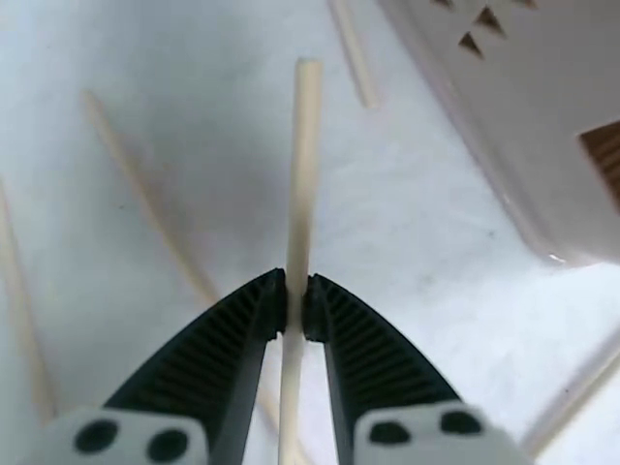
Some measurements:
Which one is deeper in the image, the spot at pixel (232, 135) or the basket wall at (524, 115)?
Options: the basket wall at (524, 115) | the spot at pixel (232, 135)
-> the spot at pixel (232, 135)
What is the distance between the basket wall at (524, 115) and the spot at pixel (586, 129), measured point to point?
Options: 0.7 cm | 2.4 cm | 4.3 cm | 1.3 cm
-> 2.4 cm
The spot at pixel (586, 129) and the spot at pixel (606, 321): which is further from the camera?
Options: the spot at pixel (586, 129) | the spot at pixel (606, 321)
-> the spot at pixel (606, 321)
